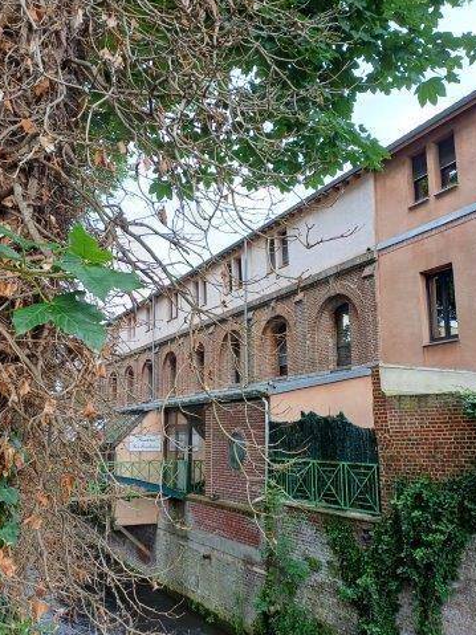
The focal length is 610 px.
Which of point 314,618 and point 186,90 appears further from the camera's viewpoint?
point 314,618

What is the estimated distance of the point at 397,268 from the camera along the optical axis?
1493 centimetres

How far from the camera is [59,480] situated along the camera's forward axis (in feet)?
11.2

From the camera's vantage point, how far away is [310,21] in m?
4.34

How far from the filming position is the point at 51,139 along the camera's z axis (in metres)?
2.71

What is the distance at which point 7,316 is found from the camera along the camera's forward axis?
2627 millimetres

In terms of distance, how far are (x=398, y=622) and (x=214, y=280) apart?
274 inches

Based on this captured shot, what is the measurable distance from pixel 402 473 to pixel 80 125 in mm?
7270

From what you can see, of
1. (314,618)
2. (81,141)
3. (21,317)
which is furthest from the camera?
(314,618)

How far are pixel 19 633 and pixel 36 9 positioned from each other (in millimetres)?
3451

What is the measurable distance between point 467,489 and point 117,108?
6859 millimetres

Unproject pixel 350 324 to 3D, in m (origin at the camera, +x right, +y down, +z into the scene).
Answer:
(3.06, 0.18, 16.61)

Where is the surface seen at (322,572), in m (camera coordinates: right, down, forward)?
(1.43, 4.29, 10.31)

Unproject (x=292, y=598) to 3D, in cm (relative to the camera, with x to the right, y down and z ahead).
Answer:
(97, 505, 1098)

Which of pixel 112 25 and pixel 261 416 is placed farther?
pixel 261 416

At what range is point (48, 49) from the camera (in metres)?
3.03

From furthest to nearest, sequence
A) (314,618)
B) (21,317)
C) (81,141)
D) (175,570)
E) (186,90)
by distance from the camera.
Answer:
(175,570) > (314,618) > (186,90) > (81,141) > (21,317)

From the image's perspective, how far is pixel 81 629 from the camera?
39.5 feet

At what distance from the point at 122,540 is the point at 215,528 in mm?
6641

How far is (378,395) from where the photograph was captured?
9403 mm

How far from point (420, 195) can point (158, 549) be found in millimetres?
12251

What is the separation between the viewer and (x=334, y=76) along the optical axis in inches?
199

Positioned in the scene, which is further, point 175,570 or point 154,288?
point 175,570
